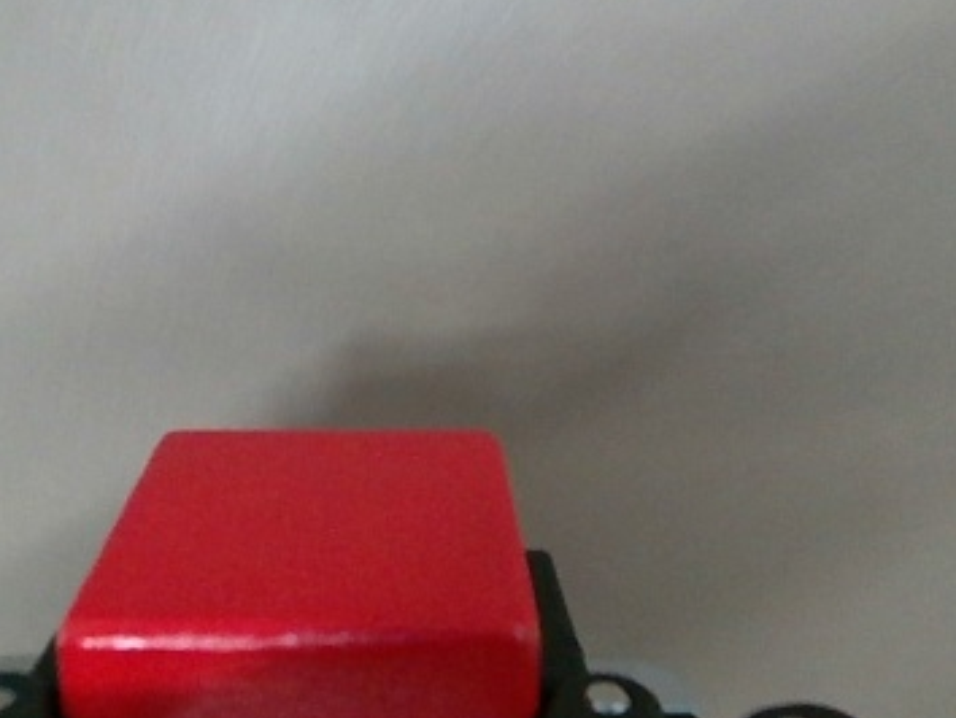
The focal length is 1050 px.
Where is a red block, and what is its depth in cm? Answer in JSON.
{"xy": [303, 627], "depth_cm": 10.9}
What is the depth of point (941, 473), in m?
0.22
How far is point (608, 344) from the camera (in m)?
0.22
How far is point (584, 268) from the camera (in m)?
0.22
